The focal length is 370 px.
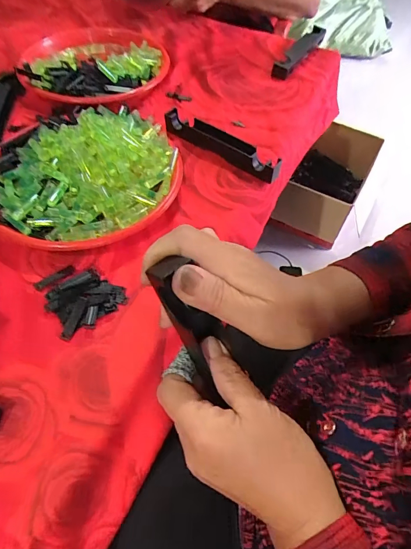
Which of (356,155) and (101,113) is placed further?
(356,155)

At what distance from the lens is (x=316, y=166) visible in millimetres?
1236

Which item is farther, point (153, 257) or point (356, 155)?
point (356, 155)

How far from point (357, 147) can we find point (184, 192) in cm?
108.5

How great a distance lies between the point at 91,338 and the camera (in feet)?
1.24

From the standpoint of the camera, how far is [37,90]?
587mm

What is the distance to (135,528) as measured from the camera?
0.39m

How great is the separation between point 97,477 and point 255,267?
242 mm

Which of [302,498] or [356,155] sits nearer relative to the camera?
[302,498]

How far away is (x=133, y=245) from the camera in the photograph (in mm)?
447

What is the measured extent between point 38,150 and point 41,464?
360 millimetres

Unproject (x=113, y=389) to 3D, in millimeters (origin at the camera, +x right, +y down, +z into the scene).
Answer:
(-87, 109, 355)

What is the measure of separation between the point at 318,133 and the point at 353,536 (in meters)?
0.72

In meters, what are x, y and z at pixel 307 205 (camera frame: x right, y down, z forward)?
(0.280, -0.189, 1.024)

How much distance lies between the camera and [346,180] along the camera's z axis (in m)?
1.28

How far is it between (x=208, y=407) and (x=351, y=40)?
2.39 metres

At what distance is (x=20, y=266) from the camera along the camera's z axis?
1.395 ft

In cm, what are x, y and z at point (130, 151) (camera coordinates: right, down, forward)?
(-9.5, -15.6, 47.6)

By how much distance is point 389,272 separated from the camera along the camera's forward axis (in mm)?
294

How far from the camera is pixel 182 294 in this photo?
22.7cm

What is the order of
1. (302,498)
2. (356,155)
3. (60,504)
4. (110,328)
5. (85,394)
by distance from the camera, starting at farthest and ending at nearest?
(356,155) > (110,328) > (85,394) > (60,504) > (302,498)

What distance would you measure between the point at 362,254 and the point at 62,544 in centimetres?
35.1

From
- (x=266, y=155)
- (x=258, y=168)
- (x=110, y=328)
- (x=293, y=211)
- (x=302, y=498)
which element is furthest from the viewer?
(x=293, y=211)
